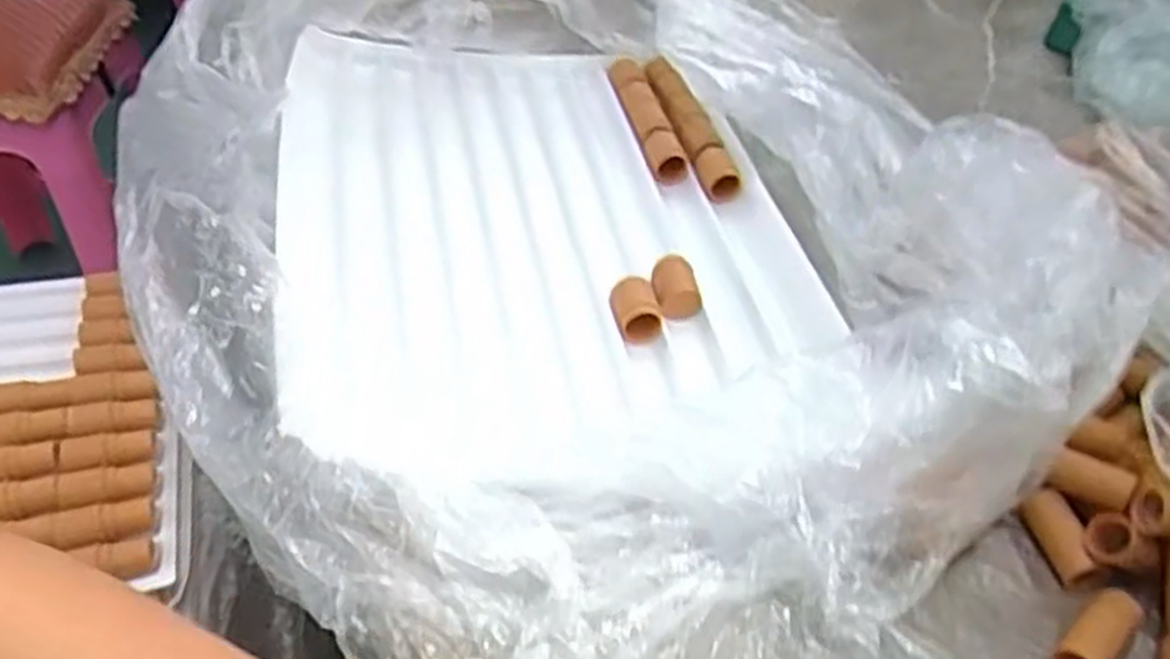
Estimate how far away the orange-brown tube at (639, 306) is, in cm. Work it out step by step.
Opposite edges: (623, 278), (648, 342)
Actual size ≈ 4.1 cm
Apparent size = sqrt((648 - 623)^2 + (342 - 278)^2) = 69 px
Focal length ≈ 930 px
Distance from the camera = focal length * actual size / apparent size = 930 * 4.1 / 69 = 55.3 cm
